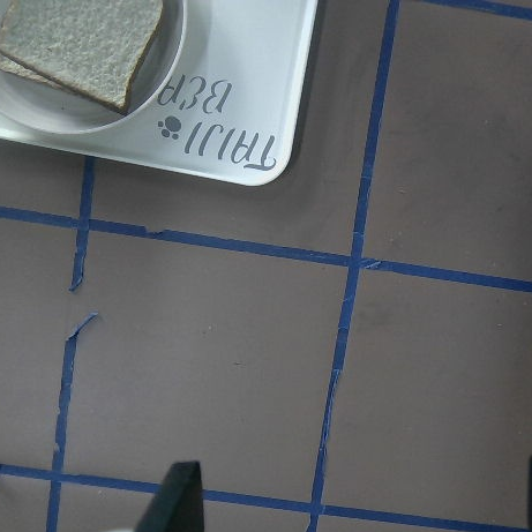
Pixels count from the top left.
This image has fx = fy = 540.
<question>You're looking through the wrist camera. How would you move to aim straight at the bread @ (79, 35)? Answer in a sentence.</question>
<answer>To face the bread @ (79, 35) head-on, the hand should translate 20.5cm to the left and 21.9cm up.</answer>
<question>How far should the end effector advance along its axis to be level with the bread @ (79, 35)? Answer in a sentence.</question>
<answer>The bread @ (79, 35) lies ahead of the gripper tips, along the gripper axis, by 28.9cm.</answer>
